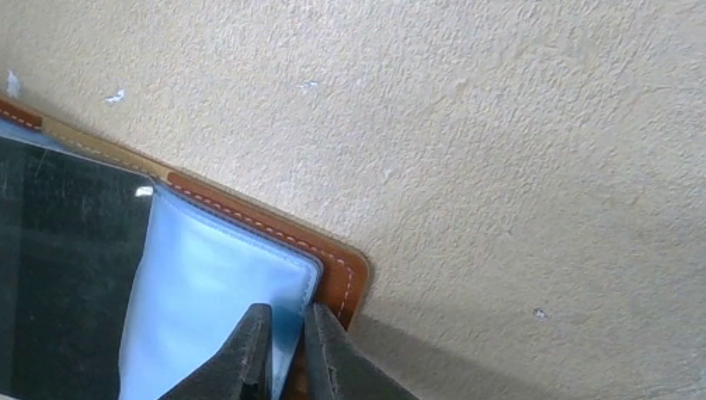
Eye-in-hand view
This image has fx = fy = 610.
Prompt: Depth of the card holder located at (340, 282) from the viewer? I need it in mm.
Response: 147mm

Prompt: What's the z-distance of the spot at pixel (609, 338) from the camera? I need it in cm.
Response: 13.1cm

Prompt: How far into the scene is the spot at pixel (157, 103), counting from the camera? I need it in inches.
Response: 6.0in

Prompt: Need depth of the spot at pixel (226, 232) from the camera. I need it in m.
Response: 0.152m

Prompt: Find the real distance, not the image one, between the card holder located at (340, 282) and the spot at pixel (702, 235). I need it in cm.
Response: 7.5cm

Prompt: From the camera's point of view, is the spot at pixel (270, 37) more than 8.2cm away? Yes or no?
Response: yes

